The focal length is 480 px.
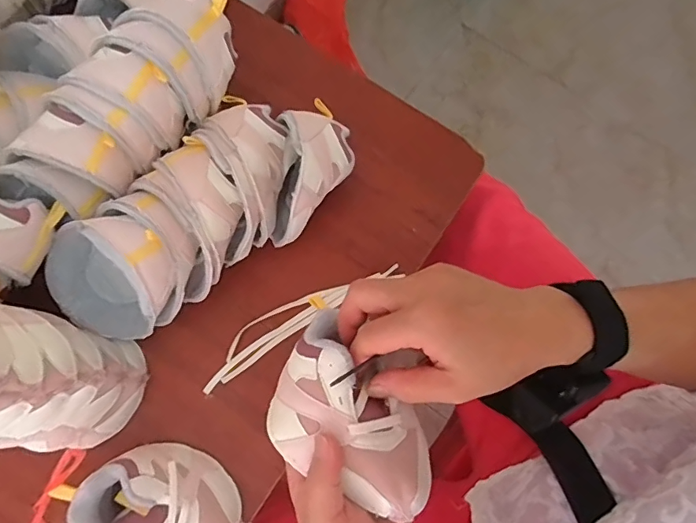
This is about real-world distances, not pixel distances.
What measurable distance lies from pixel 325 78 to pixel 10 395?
0.414 meters

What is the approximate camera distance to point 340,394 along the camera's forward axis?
0.295 m

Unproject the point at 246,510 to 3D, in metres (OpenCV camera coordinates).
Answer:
(-0.096, 0.233, 0.455)

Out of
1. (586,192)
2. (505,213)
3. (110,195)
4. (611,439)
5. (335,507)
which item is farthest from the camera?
(586,192)

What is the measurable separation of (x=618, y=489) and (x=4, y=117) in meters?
0.599

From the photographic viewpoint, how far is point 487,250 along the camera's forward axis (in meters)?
0.549

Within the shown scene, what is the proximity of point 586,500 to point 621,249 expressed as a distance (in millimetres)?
845

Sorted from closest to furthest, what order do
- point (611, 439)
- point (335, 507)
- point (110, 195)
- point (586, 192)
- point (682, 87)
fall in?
point (335, 507), point (611, 439), point (110, 195), point (586, 192), point (682, 87)

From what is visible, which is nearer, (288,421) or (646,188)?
(288,421)

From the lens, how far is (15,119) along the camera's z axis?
1.472 feet

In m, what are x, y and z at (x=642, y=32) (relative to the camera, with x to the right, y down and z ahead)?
(0.705, -0.547, 1.158)

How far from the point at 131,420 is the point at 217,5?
39.5 cm

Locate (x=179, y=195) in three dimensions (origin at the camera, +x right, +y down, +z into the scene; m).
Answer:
(-0.145, -0.057, 0.419)

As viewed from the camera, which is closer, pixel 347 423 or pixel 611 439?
pixel 347 423

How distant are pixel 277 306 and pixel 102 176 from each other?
0.648 ft

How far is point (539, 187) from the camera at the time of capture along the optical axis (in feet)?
3.521

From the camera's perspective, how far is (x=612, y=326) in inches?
11.42

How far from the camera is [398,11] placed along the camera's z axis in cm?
116.3

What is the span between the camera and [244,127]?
444 millimetres

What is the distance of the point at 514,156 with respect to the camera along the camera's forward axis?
107.0 centimetres

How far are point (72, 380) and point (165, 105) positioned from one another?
247 mm

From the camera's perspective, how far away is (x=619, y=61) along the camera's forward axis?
1201 mm

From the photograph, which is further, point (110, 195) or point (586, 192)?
point (586, 192)
